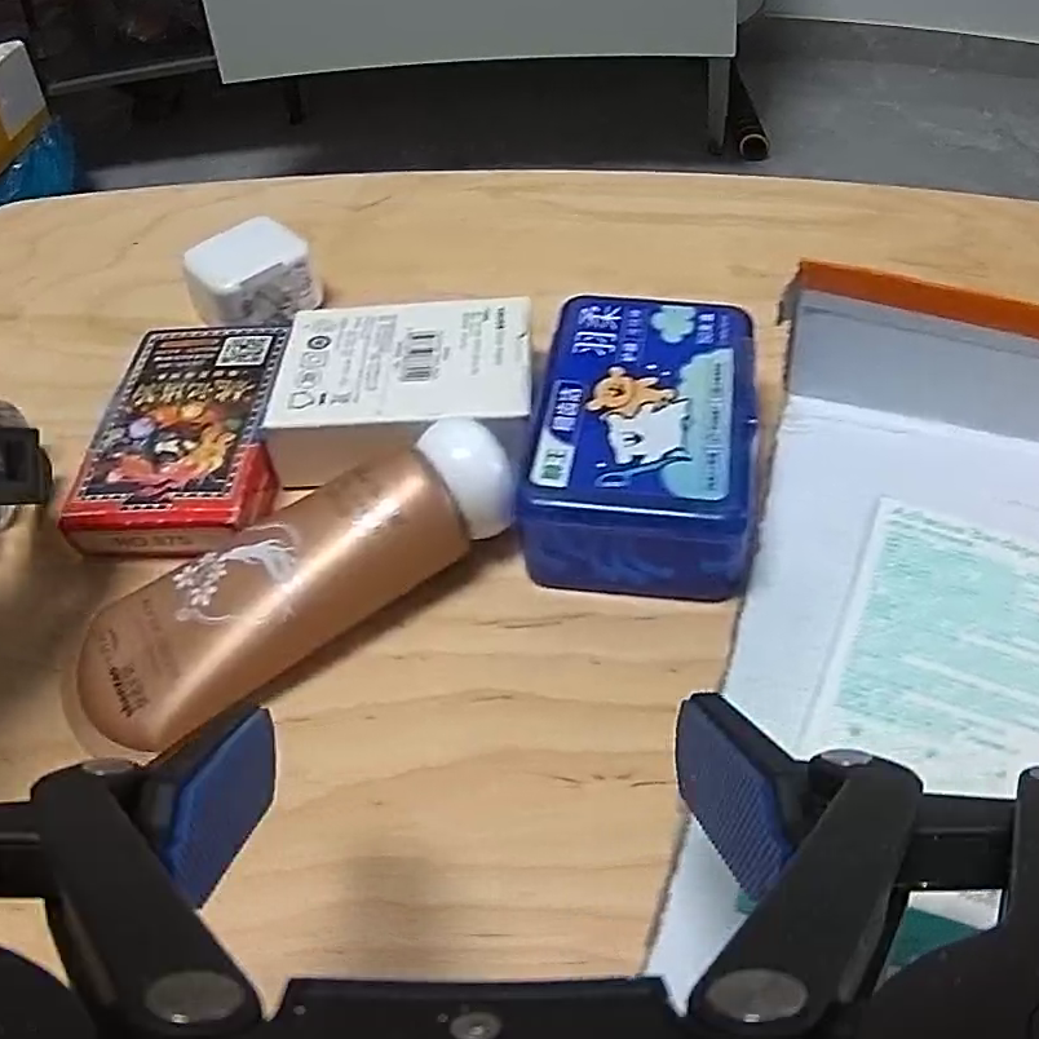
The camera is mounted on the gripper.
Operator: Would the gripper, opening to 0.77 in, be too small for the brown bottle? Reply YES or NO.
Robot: YES.
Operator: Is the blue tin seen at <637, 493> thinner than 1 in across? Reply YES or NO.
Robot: NO.
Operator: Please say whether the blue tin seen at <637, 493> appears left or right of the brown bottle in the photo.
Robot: Right.
